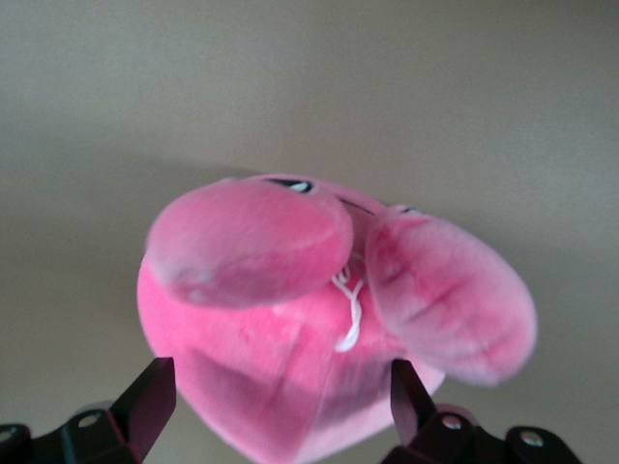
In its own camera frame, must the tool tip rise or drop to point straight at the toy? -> Up from the camera's view.
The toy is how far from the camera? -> Roughly 4 inches.
